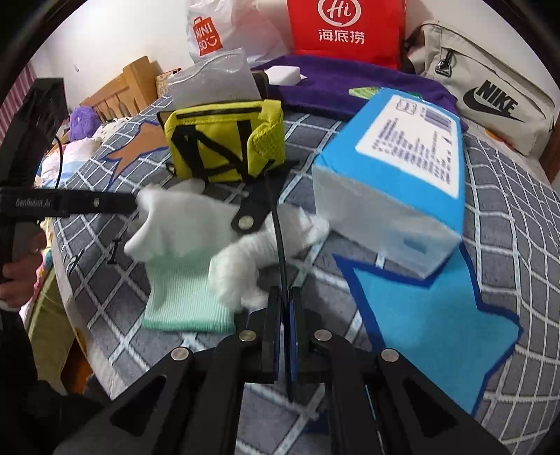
<question>Give an estimate of the distance between pixel <408, 214> and pixel <241, 65>.
1) 15.7 centimeters
2) 30.5 centimeters</question>
<answer>1</answer>
<question>Pixel <249, 199> from pixel <124, 355>, distance?
1) 4.1 centimeters
2) 15.8 centimeters
3) 2.1 centimeters
4) 8.1 centimeters</question>
<answer>2</answer>
<question>Which is more close to camera, pixel <241, 65> or pixel <408, 214>?
1) pixel <241, 65>
2) pixel <408, 214></question>
<answer>2</answer>
<question>From where this photo was taken, how far away is pixel <249, 199>?
1) 10.5 centimeters
2) 26.1 centimeters
3) 6.6 centimeters
4) 16.5 centimeters</question>
<answer>4</answer>
<question>How far would I have to move to get from pixel <459, 251> to pixel <195, 97> in a straight line?
1) 48.7 centimeters
2) 97.1 centimeters
3) 193.3 centimeters
4) 24.5 centimeters</question>
<answer>4</answer>
<question>Which is nearer in depth, pixel <195, 97> or pixel <366, 203>?
1) pixel <195, 97>
2) pixel <366, 203></question>
<answer>2</answer>
<question>From this vantage point, how far off is pixel <459, 251>?
1) 5.9 centimeters
2) 2.8 centimeters
3) 12.6 centimeters</question>
<answer>3</answer>
<question>What's the depth of pixel <124, 355> in this frame?
1) 10.8 centimeters
2) 4.9 centimeters
3) 2.2 centimeters
4) 23.6 centimeters</question>
<answer>1</answer>
